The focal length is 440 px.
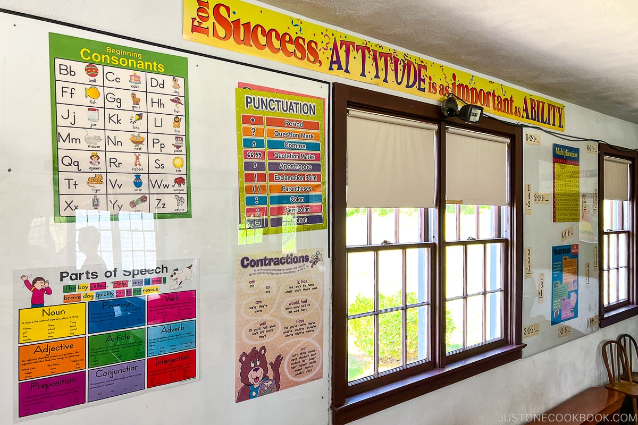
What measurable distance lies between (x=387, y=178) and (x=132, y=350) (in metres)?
1.69

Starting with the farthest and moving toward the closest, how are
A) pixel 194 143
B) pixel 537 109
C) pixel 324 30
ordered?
pixel 537 109
pixel 324 30
pixel 194 143

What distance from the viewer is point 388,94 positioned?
2.69m

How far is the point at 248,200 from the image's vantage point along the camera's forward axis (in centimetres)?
212

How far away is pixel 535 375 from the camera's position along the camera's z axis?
152 inches

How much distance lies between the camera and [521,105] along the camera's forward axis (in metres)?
3.69

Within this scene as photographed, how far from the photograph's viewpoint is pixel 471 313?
132 inches

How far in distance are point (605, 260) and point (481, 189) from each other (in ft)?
8.53

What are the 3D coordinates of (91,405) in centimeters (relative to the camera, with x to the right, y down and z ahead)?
(-89, 76, 172)

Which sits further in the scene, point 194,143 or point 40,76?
point 194,143

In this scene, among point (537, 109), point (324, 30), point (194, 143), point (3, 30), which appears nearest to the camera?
point (3, 30)

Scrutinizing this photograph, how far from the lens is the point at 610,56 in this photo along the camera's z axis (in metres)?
2.96

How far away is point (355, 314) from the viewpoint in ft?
8.70

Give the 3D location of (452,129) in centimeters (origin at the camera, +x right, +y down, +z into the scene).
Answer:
(94, -58, 310)

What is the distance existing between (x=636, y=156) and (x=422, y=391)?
435 cm

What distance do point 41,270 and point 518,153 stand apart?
11.2 feet

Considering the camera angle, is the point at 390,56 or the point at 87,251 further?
the point at 390,56

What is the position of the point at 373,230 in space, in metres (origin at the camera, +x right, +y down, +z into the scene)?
(0.34, 0.11, 2.74)

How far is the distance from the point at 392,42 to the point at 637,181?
13.9 feet

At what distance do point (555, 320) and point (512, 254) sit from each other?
1020mm

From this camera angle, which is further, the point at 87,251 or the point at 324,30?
the point at 324,30

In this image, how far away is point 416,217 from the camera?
3.01 m

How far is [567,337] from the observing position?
4.23 metres
